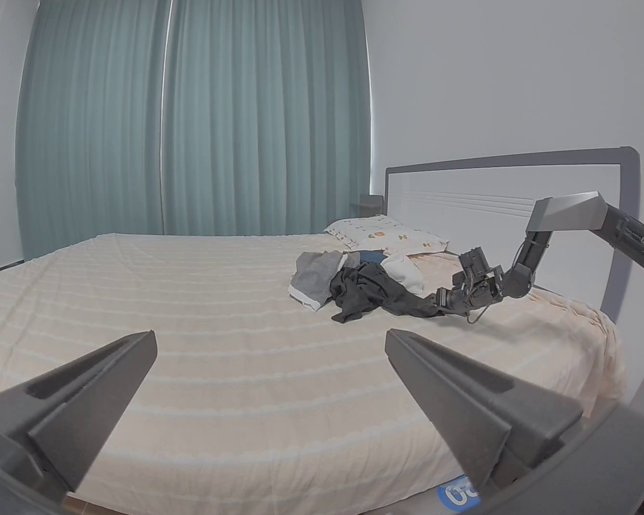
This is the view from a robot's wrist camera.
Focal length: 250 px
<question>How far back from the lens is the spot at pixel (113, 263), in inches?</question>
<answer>34 in</answer>
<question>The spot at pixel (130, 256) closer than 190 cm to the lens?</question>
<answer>yes</answer>
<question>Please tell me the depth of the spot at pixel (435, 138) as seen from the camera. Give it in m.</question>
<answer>1.21 m</answer>
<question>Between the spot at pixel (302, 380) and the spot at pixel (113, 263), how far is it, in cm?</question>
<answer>97 cm</answer>
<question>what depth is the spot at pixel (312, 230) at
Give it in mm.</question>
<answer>2074 mm</answer>
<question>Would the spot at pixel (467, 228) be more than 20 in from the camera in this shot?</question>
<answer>yes</answer>
